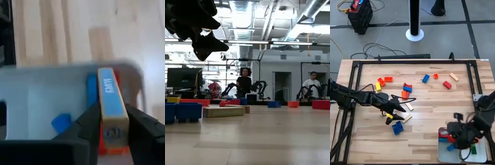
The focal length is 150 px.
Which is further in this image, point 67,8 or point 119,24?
point 67,8

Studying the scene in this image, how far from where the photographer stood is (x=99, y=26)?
0.267 m

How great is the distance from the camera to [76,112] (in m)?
0.233

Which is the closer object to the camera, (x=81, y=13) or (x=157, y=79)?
(x=157, y=79)

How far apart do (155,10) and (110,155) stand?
25.0 centimetres

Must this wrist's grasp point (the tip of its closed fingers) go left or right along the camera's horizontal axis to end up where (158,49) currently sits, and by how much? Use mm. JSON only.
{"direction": "right", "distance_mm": 108}

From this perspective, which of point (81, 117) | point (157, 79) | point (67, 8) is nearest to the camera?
point (81, 117)

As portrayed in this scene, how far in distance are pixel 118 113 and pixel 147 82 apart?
0.185 metres

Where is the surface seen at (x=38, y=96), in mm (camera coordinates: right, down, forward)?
(-67, 22, 243)

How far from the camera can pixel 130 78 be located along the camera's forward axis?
19.4 cm

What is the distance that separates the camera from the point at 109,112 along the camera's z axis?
85 millimetres

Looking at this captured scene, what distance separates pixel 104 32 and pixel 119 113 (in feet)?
0.697

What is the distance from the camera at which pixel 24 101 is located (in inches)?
9.52

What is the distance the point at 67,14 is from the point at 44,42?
0.067 m

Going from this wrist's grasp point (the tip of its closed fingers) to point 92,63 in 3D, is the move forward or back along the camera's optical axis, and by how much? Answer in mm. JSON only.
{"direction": "forward", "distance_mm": 73}

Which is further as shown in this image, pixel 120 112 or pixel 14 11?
pixel 14 11

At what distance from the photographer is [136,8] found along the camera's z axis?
257mm

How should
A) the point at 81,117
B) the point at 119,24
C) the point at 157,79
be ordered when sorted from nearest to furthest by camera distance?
the point at 81,117
the point at 157,79
the point at 119,24

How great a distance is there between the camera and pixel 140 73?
17.2 centimetres

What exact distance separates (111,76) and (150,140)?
7.8cm

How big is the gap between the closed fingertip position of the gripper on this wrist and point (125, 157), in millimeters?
133

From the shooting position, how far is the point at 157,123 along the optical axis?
2.67 inches

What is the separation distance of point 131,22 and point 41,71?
0.177 m

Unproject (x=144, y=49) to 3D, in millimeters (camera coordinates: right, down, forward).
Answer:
(107, -57, 248)

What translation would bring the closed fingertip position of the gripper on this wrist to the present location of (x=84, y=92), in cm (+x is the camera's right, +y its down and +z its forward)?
(-1.9, -0.3, 12.3)

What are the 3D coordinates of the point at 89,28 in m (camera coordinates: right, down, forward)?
(0.013, -0.099, 0.270)

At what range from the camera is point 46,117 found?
0.242m
